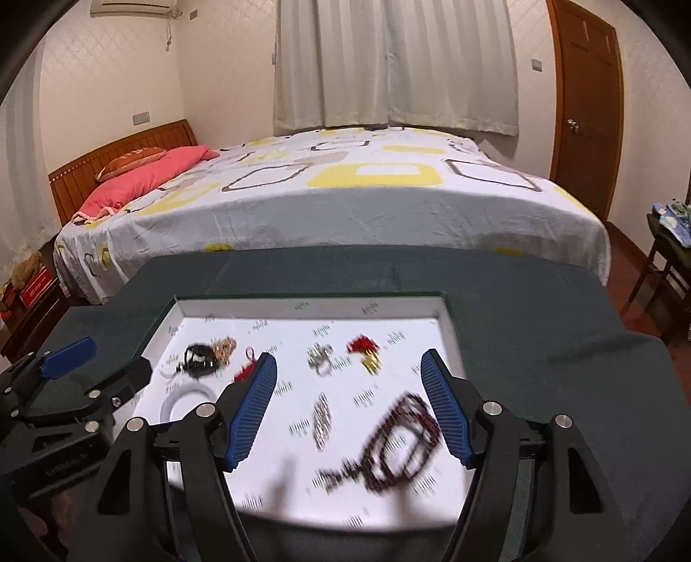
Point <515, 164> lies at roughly one hundred forty-eight centimetres from the camera.
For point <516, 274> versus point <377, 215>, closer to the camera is point <516, 274>.
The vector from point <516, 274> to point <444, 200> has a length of seventeen centimetres.
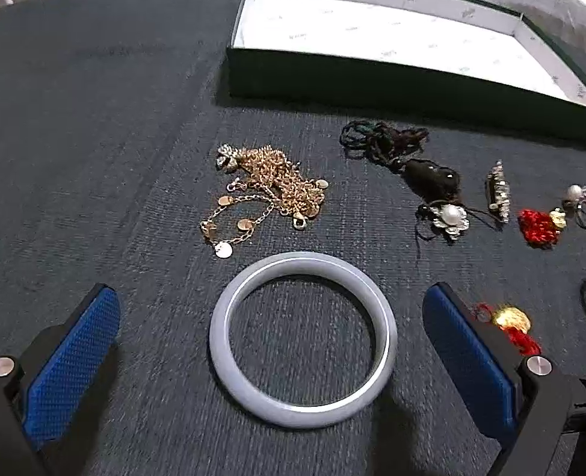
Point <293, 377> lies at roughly thirteen centimetres from the camera.
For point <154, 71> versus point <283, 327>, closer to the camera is point <283, 327>.
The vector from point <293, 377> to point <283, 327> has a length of two centimetres.
